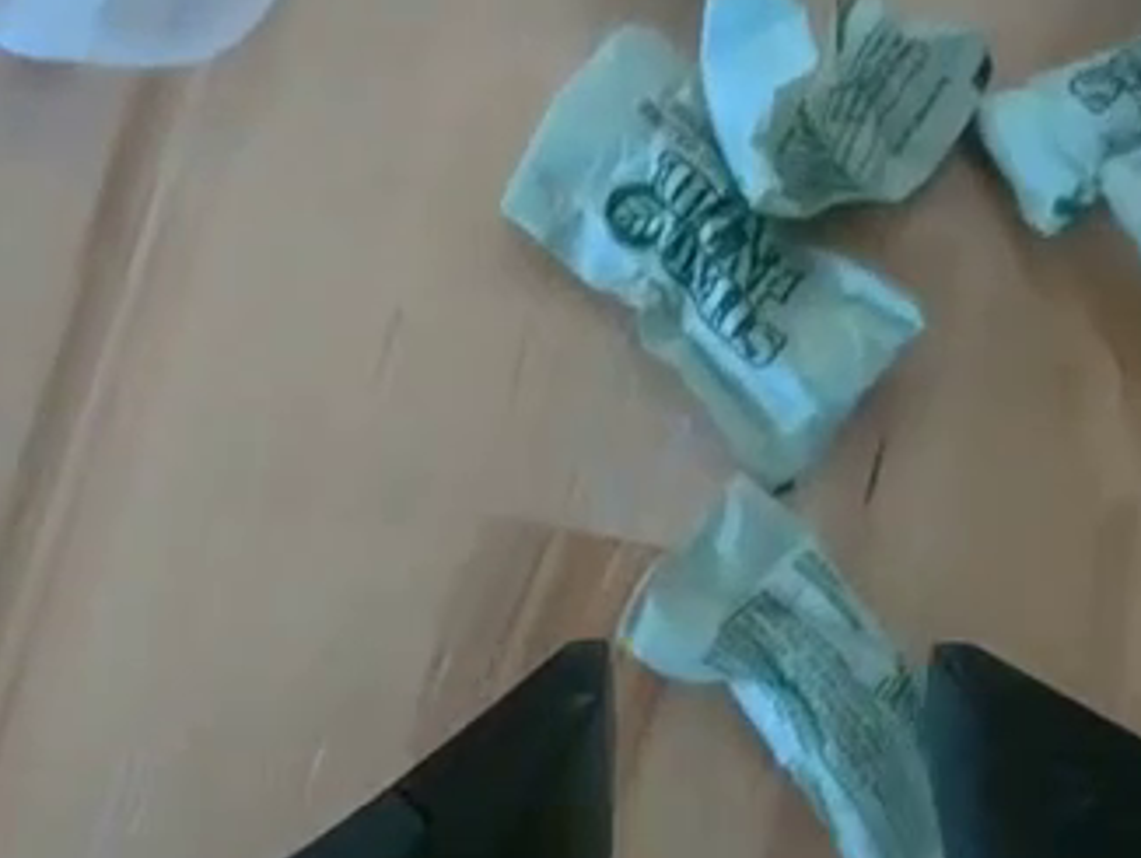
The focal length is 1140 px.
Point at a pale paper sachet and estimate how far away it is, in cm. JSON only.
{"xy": [775, 323], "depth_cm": 13.7}
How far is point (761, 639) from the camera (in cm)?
13.0
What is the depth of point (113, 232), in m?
0.149
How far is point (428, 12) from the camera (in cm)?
15.6
